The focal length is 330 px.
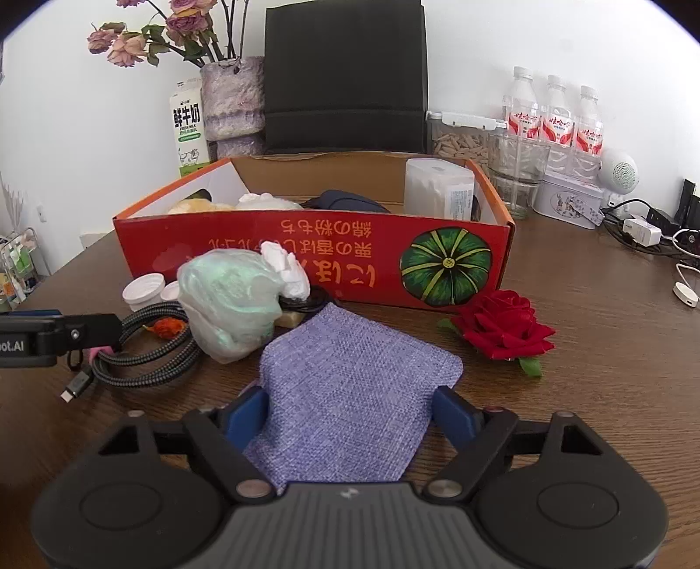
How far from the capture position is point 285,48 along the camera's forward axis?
0.372 m

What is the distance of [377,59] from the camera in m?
0.354

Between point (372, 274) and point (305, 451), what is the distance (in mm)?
130

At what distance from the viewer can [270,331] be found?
18.5 centimetres

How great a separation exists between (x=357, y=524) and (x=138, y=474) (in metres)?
0.046

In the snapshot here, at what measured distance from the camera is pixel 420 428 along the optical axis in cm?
13.2

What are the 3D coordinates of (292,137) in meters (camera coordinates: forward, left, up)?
(0.460, 0.093, 0.285)

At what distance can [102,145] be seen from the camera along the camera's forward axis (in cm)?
66.3

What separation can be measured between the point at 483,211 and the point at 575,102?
1.293ft

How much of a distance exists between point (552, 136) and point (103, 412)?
636mm

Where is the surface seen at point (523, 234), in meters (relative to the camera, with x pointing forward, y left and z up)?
(0.341, -0.206, 0.097)

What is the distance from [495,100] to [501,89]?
2.5cm

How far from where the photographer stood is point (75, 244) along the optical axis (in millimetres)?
968

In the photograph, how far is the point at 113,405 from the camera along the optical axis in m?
0.162

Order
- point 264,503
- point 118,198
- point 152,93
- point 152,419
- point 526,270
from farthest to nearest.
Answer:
point 118,198 → point 152,93 → point 526,270 → point 152,419 → point 264,503

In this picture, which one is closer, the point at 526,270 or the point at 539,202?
the point at 526,270

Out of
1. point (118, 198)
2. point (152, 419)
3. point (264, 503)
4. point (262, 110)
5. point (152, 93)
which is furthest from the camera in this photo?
point (118, 198)

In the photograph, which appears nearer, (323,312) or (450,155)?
(323,312)

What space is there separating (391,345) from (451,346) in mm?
55

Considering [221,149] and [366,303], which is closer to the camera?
[366,303]

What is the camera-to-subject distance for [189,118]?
48.4cm

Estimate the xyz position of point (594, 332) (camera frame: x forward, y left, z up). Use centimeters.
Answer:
(20.3, -19.1, -1.3)

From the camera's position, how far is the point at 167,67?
1.633ft
